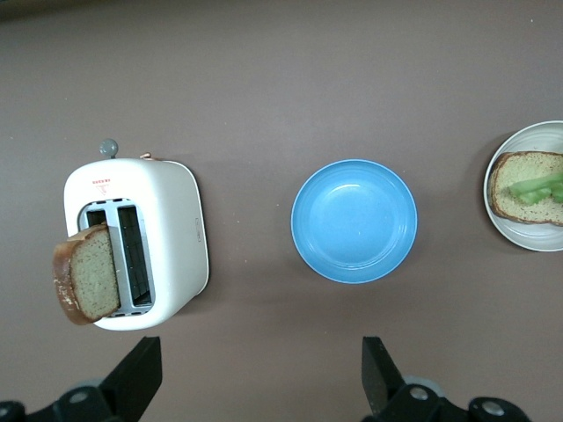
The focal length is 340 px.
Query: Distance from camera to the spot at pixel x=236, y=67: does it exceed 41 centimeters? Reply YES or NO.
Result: YES
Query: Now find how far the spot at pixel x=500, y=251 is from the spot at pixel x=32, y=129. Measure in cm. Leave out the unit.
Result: 81
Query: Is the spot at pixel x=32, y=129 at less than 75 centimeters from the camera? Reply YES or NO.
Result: YES
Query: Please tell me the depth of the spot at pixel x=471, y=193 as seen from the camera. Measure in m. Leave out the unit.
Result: 0.54
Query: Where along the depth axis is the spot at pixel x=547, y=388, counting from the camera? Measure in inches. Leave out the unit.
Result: 22
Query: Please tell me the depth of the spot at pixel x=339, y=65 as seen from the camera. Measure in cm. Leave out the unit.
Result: 54
